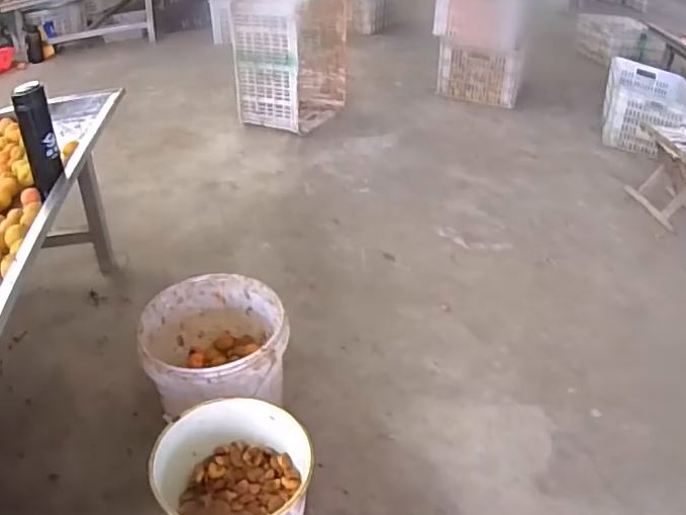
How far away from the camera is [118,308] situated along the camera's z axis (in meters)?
1.457

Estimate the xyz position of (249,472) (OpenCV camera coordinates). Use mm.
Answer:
(-143, 320, 895)

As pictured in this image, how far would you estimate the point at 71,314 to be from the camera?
1.462m

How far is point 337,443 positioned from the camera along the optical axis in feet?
3.745

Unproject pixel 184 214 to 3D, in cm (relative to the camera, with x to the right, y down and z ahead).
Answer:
(-46.2, -13.9, 180.1)

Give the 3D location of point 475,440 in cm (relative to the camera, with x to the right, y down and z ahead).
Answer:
(25.7, 34.6, 114.2)

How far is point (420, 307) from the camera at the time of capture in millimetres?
1471

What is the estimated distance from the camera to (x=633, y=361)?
131.2cm

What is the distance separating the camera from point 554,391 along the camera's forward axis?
1.264 metres

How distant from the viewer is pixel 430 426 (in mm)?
1172

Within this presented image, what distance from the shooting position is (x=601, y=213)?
74.02 inches

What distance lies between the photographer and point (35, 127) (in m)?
1.033
